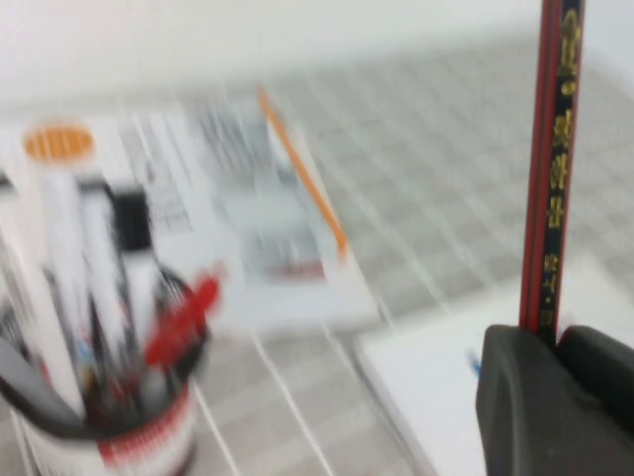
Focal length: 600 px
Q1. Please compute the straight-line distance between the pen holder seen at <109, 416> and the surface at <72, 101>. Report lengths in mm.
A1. 357

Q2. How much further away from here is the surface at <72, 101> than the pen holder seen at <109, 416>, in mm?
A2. 273

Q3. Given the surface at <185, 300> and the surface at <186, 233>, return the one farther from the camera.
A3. surface at <186, 233>

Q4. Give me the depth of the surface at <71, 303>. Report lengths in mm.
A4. 255

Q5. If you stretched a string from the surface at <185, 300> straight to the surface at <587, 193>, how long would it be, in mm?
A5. 435

